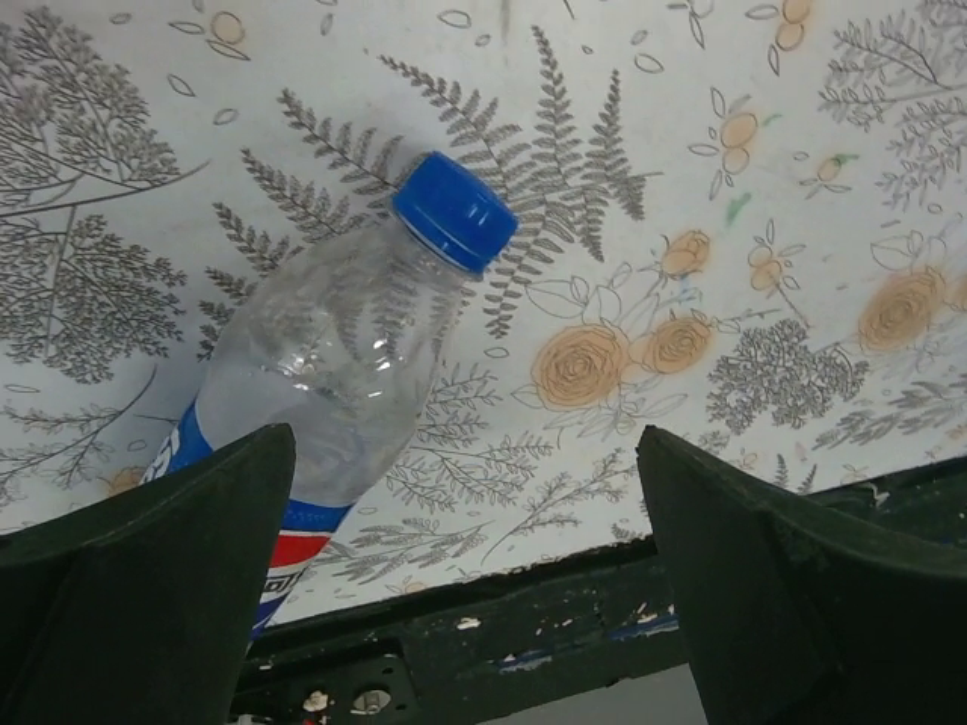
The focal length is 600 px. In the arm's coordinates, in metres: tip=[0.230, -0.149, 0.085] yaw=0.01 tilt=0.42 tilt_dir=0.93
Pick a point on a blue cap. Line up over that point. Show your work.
Blue cap: at (444, 203)
Going straight down, the gripper lands at: (434, 362)
Error right in the image ≈ 0.001 m
Error up in the image ≈ 0.053 m
Image right, in the arm's axes = (cos(yaw), sin(yaw)) = (cos(0.01), sin(0.01)) = (1.000, 0.010)
Image up, in the arm's axes = (-sin(yaw), cos(yaw)) = (-0.010, 1.000)
Move = error right × image right + error up × image up = 0.001 × (1.000, 0.010) + 0.053 × (-0.010, 1.000) = (0.000, 0.053) m
Target = tip + move = (0.230, -0.149) + (0.000, 0.053) = (0.230, -0.096) m
Length of the move = √(0.000² + 0.053²) = 0.053 m
Already lined up (within 0.02 m)? 0.053 ≥ 0.02, so no
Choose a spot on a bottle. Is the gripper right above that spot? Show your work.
Bottle: at (330, 351)
Going straight down, the gripper lands at: (434, 362)
Error right in the image ≈ -0.031 m
Error up in the image ≈ 0.012 m
Image right, in the arm's axes = (cos(yaw), sin(yaw)) = (cos(0.01), sin(0.01)) = (1.000, 0.010)
Image up, in the arm's axes = (-sin(yaw), cos(yaw)) = (-0.010, 1.000)
Move = error right × image right + error up × image up = -0.031 × (1.000, 0.010) + 0.012 × (-0.010, 1.000) = (-0.031, 0.012) m
Target = tip + move = (0.230, -0.149) + (-0.031, 0.012) = (0.199, -0.137) m
Length of the move = √((-0.031)² + 0.012²) = 0.033 m
Lined up (within 0.02 m)? 0.033 ≥ 0.02, so no
